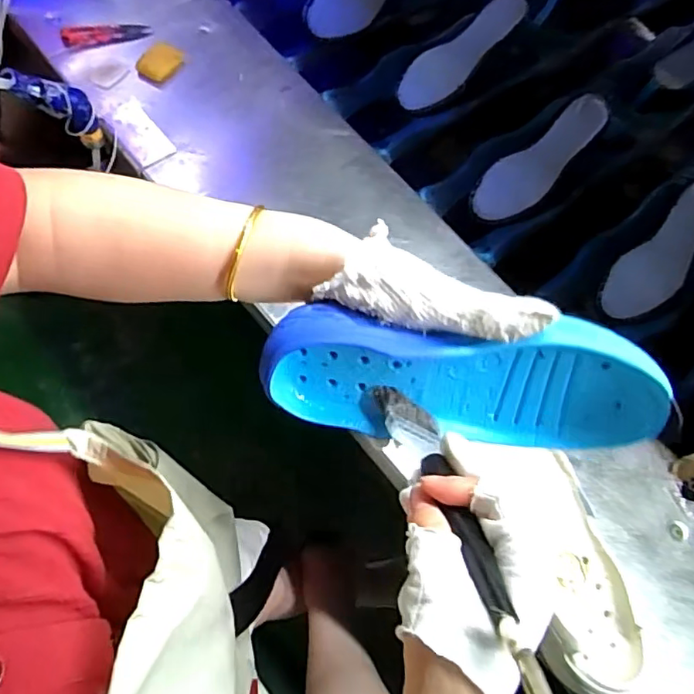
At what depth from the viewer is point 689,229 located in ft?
2.280

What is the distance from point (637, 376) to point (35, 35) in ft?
2.472

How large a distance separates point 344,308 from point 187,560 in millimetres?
156

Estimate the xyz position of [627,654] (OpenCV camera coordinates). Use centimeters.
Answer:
(23.0, 25.2, 46.5)

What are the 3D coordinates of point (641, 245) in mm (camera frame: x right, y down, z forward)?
(365, -126, 702)

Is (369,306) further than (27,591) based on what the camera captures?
Yes

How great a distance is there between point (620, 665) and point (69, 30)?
2.870 feet

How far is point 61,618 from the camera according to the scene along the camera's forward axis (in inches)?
9.02

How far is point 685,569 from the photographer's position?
537 millimetres

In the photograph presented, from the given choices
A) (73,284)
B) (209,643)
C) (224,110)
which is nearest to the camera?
(209,643)

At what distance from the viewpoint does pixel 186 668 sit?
0.258 meters

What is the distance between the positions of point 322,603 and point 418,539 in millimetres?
659

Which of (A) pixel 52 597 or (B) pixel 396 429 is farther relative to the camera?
(B) pixel 396 429

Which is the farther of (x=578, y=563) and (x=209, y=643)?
(x=578, y=563)

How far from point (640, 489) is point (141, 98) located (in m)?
0.696

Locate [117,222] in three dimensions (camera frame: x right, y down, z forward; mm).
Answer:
(-132, -72, 325)

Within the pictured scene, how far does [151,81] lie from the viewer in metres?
0.670

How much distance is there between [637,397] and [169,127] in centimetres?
58.1

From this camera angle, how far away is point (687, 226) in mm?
700

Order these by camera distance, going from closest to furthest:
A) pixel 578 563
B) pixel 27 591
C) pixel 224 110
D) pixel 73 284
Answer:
pixel 27 591 < pixel 73 284 < pixel 578 563 < pixel 224 110

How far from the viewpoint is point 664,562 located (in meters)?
0.536

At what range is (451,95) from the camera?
78.2 centimetres

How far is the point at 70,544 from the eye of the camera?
242 millimetres
